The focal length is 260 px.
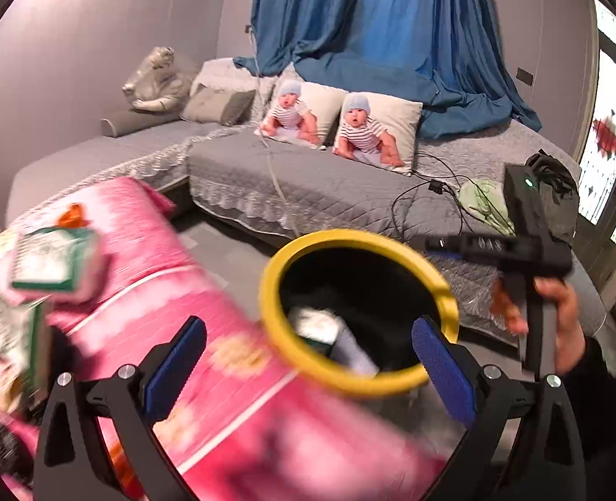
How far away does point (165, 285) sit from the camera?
0.799 feet

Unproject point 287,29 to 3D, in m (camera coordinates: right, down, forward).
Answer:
(-0.149, -1.530, 1.287)

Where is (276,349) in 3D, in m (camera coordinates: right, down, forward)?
(-0.032, 0.099, 0.242)

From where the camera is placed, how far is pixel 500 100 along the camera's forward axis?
88.4cm

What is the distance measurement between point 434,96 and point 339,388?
1360 mm

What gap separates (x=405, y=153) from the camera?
1055mm

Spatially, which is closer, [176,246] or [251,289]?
[176,246]

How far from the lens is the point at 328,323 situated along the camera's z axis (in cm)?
39.6

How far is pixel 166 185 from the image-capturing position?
3.355 feet

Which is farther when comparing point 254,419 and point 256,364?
point 256,364

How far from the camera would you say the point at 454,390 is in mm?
68

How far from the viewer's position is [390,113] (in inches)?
40.03

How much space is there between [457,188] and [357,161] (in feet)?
1.689

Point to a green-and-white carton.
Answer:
(53, 261)

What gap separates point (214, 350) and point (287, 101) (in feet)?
4.288

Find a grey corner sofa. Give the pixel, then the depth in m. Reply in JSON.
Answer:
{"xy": [311, 182], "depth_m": 0.838}

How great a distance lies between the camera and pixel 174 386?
7.6cm

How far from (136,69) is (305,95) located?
138.3 cm

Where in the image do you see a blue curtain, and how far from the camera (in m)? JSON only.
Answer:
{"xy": [374, 36], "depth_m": 1.145}

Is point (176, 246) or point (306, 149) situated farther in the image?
point (306, 149)

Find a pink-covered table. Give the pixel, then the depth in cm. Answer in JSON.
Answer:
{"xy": [153, 265], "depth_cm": 26.2}
